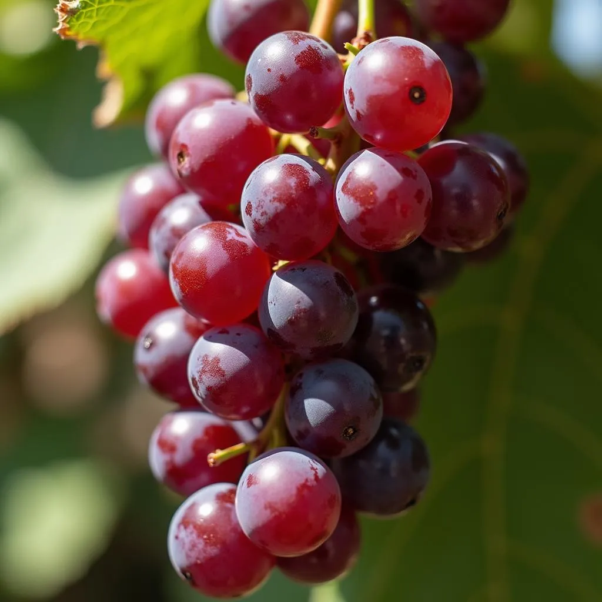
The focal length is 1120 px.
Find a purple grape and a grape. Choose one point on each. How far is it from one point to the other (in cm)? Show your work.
Purple grape: pixel (333, 408), depth ~ 18.7 cm
Grape: pixel (397, 94), depth ~ 18.0 cm
Gap across the image ~ 5.2 cm
Depth gap = 18.7 - 18.0 = 0.7 cm
Total distance = sqrt(gap across the image**2 + depth gap**2) = sqrt(5.2**2 + 0.7**2) = 5.2 cm
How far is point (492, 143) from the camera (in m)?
0.22
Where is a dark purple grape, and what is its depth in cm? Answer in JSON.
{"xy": [464, 197], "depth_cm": 19.0}
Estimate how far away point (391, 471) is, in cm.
19.7
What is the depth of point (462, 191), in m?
0.19
